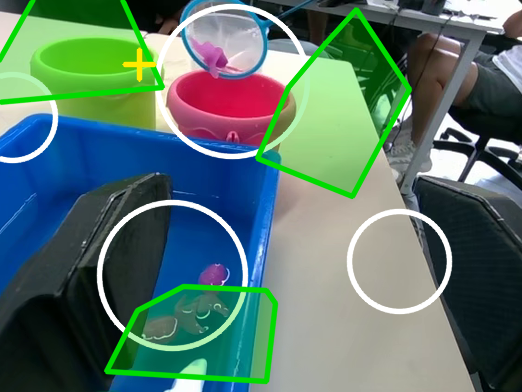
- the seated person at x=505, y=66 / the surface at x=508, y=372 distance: 1.583 m
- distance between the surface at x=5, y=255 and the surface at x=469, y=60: 1.288 m
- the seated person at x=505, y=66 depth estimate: 1.296 m
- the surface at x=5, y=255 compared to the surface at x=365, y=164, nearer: the surface at x=5, y=255
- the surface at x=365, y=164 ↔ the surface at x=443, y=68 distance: 1.003 m
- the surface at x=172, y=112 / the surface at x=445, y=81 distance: 1.190 m
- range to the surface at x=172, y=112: 0.300 m
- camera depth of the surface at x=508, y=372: 0.063 m
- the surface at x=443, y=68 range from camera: 1.200 m
